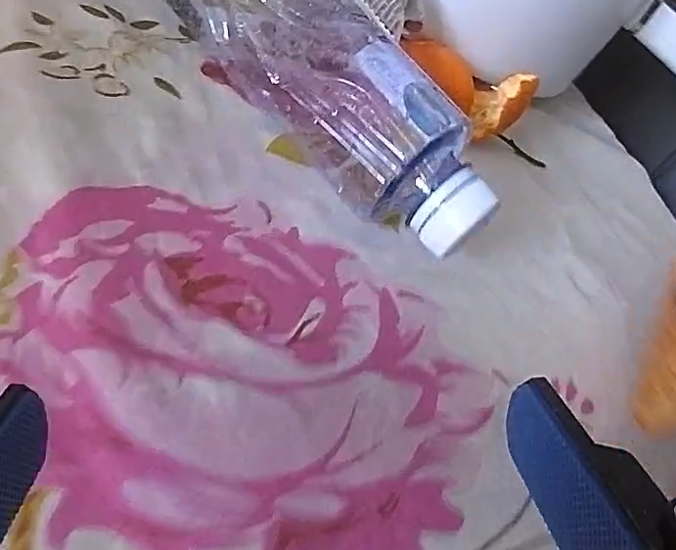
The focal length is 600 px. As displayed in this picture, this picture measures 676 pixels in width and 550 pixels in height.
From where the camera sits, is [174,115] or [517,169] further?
[517,169]

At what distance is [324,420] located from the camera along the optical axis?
0.178 metres

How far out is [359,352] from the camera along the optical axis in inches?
7.75

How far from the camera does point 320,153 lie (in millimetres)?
240

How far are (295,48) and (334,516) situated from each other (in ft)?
0.555

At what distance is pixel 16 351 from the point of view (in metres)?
0.146

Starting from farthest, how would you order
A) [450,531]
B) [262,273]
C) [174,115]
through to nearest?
1. [174,115]
2. [262,273]
3. [450,531]

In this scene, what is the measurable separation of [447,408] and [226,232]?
96 mm

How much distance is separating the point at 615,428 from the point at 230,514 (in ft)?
0.554

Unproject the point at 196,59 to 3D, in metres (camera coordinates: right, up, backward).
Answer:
(-0.060, 0.092, -0.241)

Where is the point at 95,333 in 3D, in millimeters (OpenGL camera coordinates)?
(-68, -17, -160)

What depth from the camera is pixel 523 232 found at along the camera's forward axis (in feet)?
0.907

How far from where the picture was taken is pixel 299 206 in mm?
221

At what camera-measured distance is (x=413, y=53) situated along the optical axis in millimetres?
278

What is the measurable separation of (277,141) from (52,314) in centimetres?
11.7

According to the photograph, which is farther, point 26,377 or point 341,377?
point 341,377

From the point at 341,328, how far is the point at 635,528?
0.442 feet

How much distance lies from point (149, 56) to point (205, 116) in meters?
0.040

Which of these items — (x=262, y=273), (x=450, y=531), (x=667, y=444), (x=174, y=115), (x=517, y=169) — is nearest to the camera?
(x=450, y=531)

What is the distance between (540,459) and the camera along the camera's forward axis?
0.103 metres

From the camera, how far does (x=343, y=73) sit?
0.228m

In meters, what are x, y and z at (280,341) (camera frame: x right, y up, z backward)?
(-0.018, -0.021, -0.186)

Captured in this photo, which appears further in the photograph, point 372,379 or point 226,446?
point 372,379
